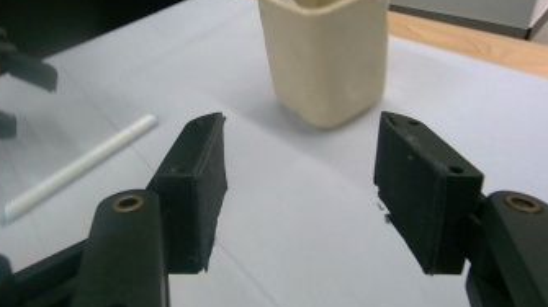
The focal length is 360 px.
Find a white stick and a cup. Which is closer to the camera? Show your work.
White stick: pixel (23, 204), depth ≈ 27.4 cm
Cup: pixel (326, 31), depth ≈ 23.8 cm
Comparison: 23.8 < 27.4
Closer: cup
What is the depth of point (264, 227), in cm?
23.4
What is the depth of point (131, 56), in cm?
47.1
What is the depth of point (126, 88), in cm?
40.6
